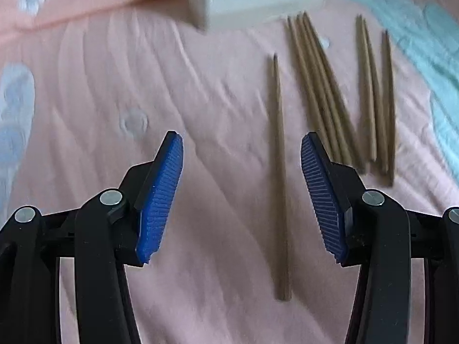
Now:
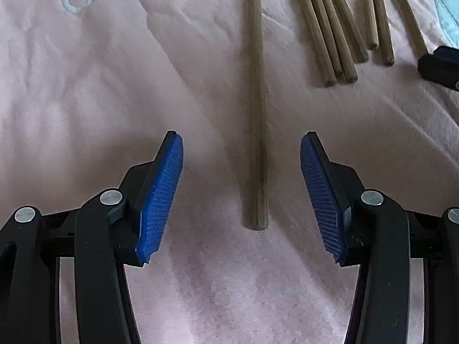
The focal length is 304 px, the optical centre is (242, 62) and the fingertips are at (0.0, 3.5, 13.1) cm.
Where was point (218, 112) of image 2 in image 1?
[254, 222]
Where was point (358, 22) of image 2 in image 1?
[360, 139]
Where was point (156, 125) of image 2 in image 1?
[211, 235]
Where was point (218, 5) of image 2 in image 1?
[250, 135]
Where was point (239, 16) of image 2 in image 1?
[267, 143]
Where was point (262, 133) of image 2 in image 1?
[287, 235]
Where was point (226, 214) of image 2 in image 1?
[263, 291]
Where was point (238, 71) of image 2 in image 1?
[268, 189]
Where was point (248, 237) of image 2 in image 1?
[277, 305]
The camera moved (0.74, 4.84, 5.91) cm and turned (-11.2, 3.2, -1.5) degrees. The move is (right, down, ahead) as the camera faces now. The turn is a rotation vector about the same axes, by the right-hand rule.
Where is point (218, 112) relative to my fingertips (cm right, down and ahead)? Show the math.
Match in image 1: (254, 222)
Lens distortion: too large to triangulate
Depth ≈ 14.9 cm
Right of the camera = (x − centre x) × depth / focal length = (218 − 242) × 14.9 / 304 = -1.2 cm
Down from the camera = (y − centre y) × depth / focal length = (112 − 62) × 14.9 / 304 = 2.5 cm
Offset = (right, down, depth) − fingertips = (-1.2, 2.5, 14.9) − (0.0, 3.5, 13.1) = (-1.2, -1.0, 1.8) cm
Is that point where the fingertips would close? no
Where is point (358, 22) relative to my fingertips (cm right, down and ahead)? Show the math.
Match in image 1: (360, 139)
Lens distortion: too large to triangulate
Depth ≈ 20.3 cm
Right of the camera ≈ 8.2 cm
Down from the camera ≈ -2.8 cm
Offset = (right, down, depth) − fingertips = (8.2, -2.8, 20.3) − (0.0, 3.5, 13.1) = (8.2, -6.3, 7.2) cm
Is that point where the fingertips would close? no
